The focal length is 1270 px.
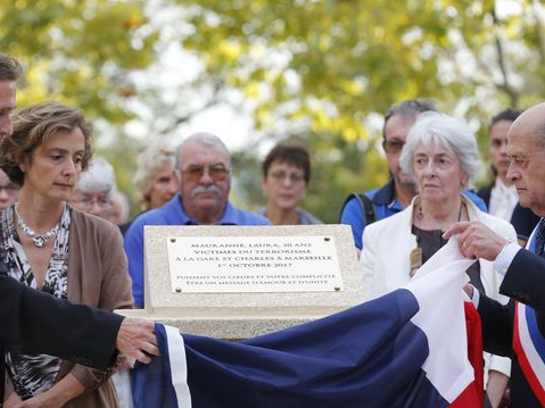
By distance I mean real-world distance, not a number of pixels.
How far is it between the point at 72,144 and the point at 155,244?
2.05 ft

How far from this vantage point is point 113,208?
10585 mm

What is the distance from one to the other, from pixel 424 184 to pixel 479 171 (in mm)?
440

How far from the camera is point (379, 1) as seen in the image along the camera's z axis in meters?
16.2

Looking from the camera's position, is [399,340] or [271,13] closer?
[399,340]

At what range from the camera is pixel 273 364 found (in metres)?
5.49

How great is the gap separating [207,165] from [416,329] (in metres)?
2.88

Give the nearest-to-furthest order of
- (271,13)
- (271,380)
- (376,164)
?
(271,380) → (271,13) → (376,164)

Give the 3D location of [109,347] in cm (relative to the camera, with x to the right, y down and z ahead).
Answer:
(-69, 61, 538)

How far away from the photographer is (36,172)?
19.7 feet

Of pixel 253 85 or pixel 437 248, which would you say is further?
pixel 253 85

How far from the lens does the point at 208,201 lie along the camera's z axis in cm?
820

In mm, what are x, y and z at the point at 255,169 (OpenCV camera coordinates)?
(-406, -812, 30111)

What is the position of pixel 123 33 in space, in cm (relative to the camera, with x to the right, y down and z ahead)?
(-210, -240, 1781)

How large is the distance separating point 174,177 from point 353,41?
21.5 feet

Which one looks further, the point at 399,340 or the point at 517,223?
the point at 517,223

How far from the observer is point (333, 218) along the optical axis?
24.1 metres

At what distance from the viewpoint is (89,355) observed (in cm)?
536

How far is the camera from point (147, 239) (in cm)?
608

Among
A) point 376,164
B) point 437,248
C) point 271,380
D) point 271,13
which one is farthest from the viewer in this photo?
point 376,164

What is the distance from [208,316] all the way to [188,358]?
1.18 ft

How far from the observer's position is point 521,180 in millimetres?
5703

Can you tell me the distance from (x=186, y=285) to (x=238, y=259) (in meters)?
0.31
